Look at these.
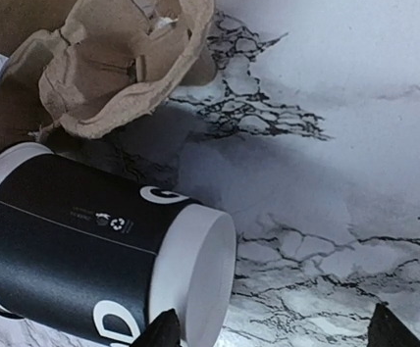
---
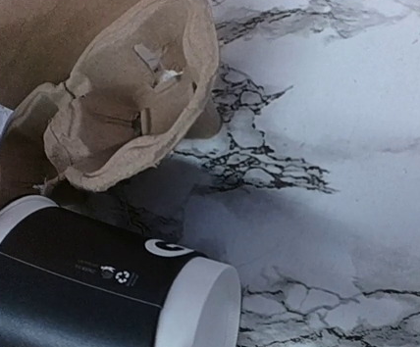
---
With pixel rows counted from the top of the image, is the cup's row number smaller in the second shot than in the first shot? no
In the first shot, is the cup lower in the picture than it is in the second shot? no
